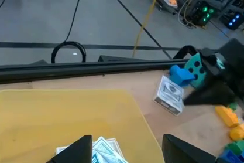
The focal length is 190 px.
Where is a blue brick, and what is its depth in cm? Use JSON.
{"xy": [179, 74], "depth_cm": 48.9}
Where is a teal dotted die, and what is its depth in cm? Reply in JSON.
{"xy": [194, 64], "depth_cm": 52.9}
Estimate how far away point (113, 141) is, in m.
0.28
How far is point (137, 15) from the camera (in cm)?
323.1
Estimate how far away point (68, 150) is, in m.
0.08
